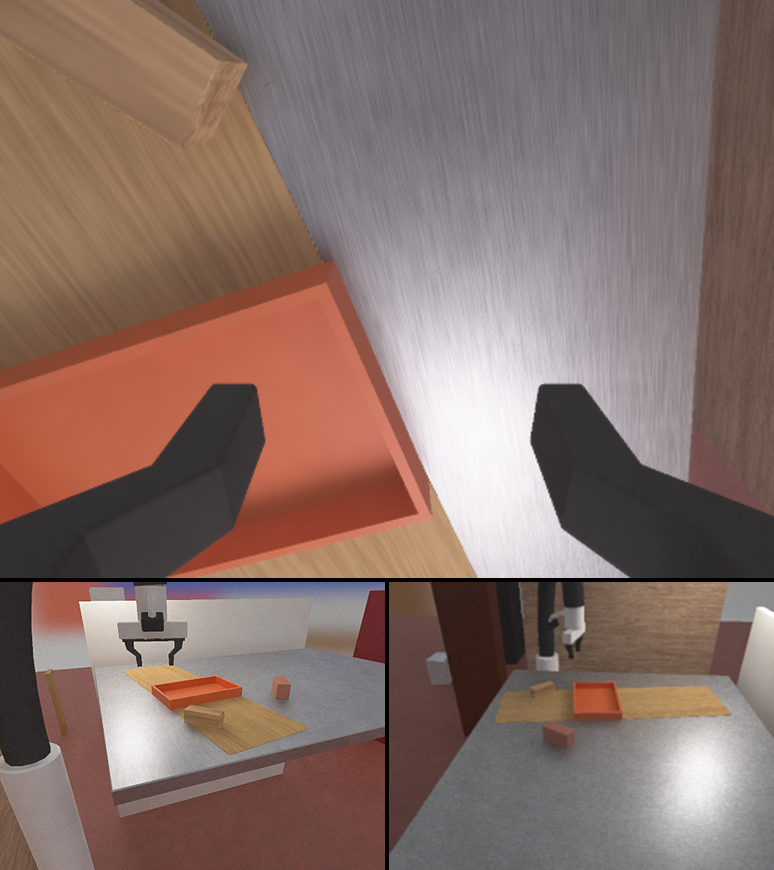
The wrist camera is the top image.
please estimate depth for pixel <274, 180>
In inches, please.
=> 7.4in
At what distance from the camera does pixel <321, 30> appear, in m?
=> 0.168m
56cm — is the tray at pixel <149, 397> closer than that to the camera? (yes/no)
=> yes
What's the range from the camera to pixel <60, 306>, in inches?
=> 8.3in
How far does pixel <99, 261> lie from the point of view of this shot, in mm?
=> 203mm
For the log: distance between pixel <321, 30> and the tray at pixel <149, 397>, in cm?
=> 18.0cm
